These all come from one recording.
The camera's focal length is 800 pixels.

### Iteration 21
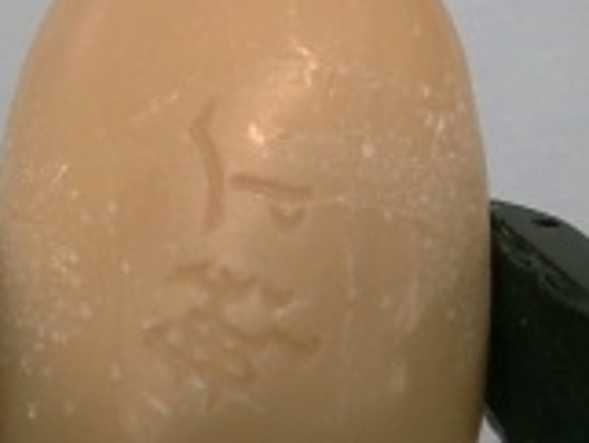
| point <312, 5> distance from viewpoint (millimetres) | 90 |
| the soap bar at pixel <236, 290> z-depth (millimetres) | 78 |
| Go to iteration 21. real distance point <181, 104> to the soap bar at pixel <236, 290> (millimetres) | 21 |
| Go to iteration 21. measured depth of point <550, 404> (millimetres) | 88 |

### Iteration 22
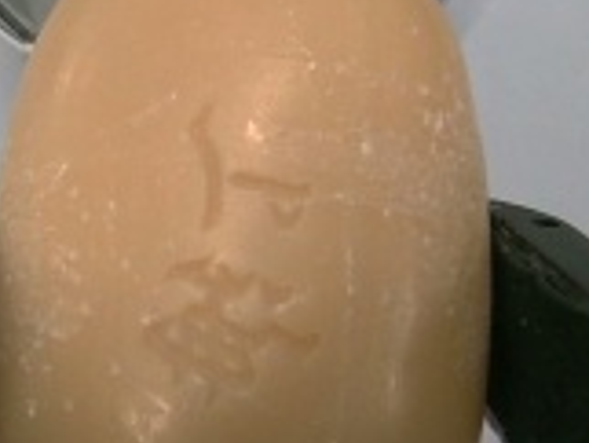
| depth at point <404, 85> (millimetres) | 91 |
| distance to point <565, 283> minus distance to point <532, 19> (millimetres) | -105 |
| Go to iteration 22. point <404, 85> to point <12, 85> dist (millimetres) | 131 |
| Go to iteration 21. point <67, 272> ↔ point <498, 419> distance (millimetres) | 54 |
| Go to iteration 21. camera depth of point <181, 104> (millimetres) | 83 |
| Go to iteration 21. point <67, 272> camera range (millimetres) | 81 |
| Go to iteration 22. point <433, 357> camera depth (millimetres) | 86 |
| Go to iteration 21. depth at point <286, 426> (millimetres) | 78 |
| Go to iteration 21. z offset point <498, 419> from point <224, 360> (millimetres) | 21 |
